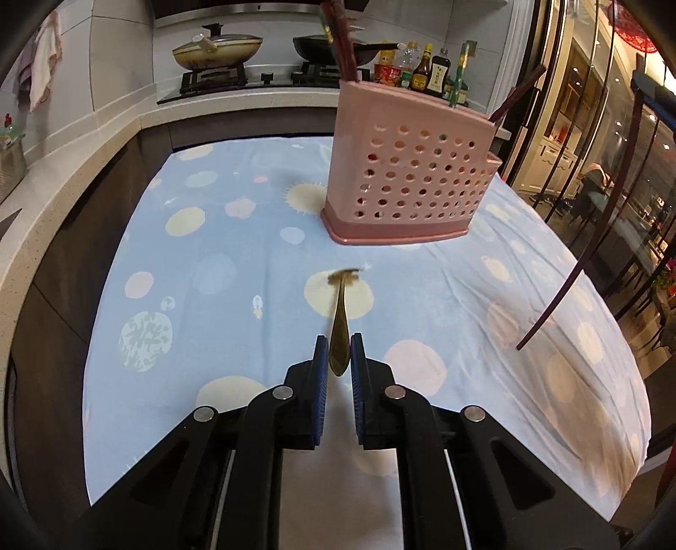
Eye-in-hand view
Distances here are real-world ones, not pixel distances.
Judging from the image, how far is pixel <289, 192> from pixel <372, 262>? Roughly 13.8 cm in a straight line.
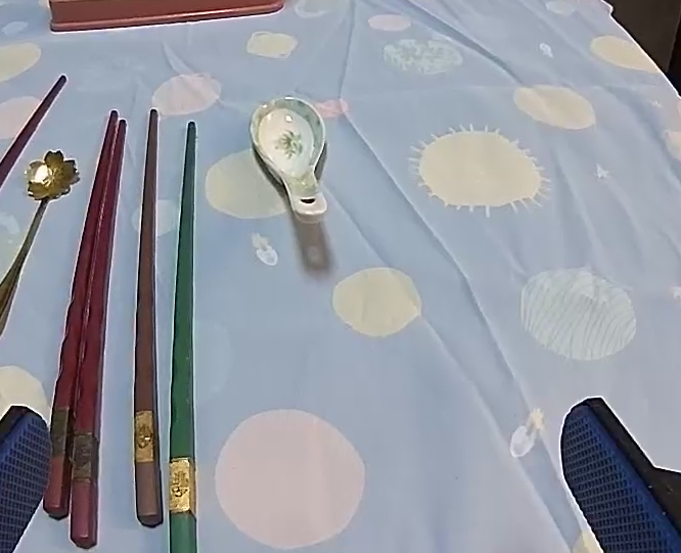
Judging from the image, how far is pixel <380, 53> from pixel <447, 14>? Roughly 8.7 cm in a straight line.
